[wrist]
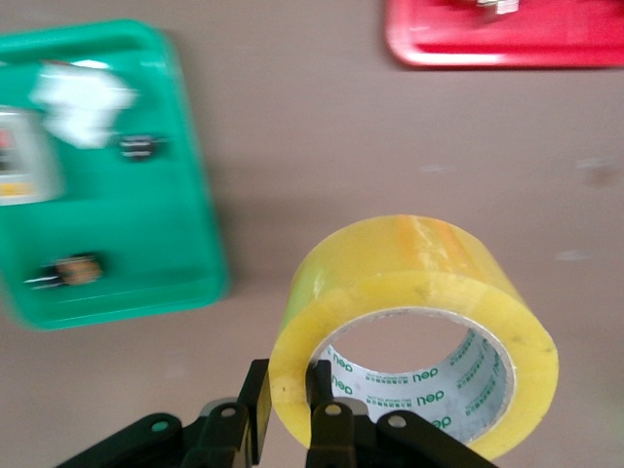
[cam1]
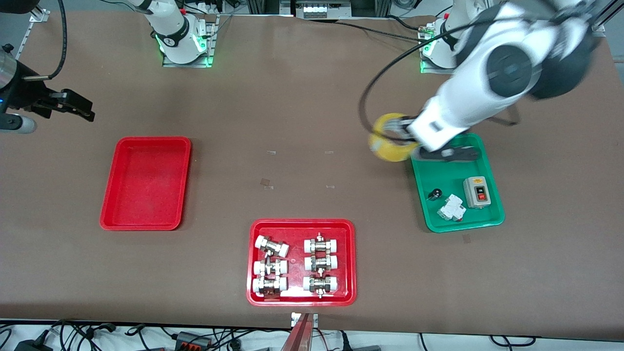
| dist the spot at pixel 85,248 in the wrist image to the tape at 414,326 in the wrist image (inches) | 18.0 |
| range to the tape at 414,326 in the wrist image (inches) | 21.6 |
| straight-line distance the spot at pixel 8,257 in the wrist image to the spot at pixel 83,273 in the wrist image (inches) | 3.5 |
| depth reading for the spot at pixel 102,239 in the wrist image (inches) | 18.7 |
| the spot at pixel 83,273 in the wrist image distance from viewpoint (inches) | 18.1 |
